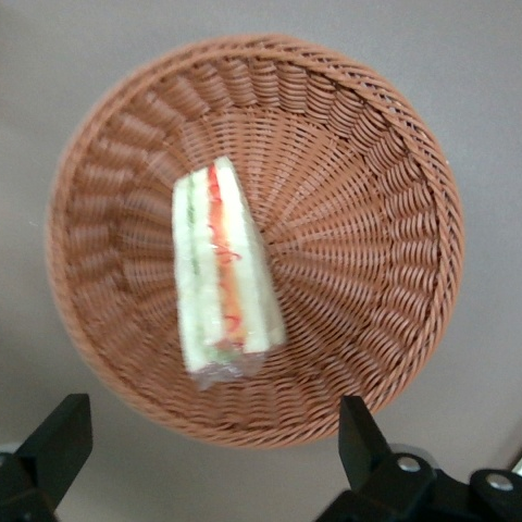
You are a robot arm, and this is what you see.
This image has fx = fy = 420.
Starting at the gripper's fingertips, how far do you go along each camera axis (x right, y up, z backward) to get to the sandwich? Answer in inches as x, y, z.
[-0.1, 1.9, -3.4]
